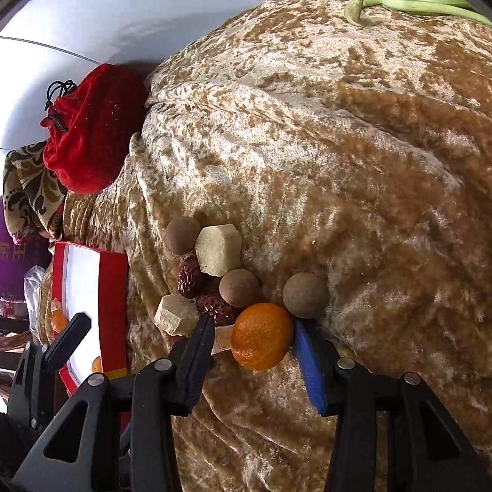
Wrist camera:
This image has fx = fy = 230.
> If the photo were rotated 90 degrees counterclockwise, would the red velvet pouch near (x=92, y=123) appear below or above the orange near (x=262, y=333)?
below
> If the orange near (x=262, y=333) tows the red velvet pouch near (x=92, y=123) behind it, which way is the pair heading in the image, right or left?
right
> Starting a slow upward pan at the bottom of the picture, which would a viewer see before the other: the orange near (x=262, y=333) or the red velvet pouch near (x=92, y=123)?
the orange
